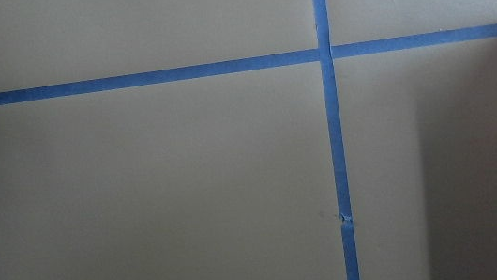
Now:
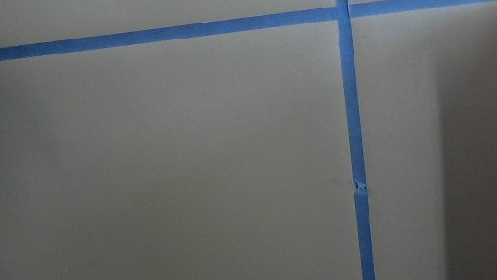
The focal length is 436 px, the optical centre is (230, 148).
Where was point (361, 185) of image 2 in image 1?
[347, 218]
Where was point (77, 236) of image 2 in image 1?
[74, 271]
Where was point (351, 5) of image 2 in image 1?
[333, 46]
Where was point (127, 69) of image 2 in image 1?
[120, 110]
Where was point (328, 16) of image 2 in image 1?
[311, 57]
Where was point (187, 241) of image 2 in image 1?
[180, 274]
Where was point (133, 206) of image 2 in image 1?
[128, 241]
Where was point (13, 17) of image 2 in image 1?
[12, 63]
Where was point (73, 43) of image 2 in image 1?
[69, 87]
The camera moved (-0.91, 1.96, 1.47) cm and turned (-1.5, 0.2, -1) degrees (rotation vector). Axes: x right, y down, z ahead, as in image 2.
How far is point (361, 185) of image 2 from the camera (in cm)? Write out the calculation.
Match in image 1: (347, 218)
Lens distortion: small
With the camera's turn undone = (347, 218) rotated by (1.5, -0.2, 1) degrees = (344, 208)
Shift in y = 208 − 185 = 23 px
Pixels from centre = 208 − 148 = 60 px
Depth = (focal length × move down − pixels from centre × move ahead) / shift = (436 × 1.96 − 60 × 1.47) / 23 = (854.56 − 88.2) / 23 = 766.36 / 23 = 33.3 cm
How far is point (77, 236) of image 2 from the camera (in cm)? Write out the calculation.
Match in image 1: (74, 271)
Lens distortion: small
With the camera's turn undone = (74, 271) rotated by (1.5, -0.2, 1) degrees = (71, 256)
Shift in y = 256 − 236 = 20 px
Pixels from centre = 256 − 148 = 108 px
Depth = (focal length × move down − pixels from centre × move ahead) / shift = (436 × 1.96 − 108 × 1.47) / 20 = (854.56 − 158.76) / 20 = 695.8 / 20 = 34.8 cm
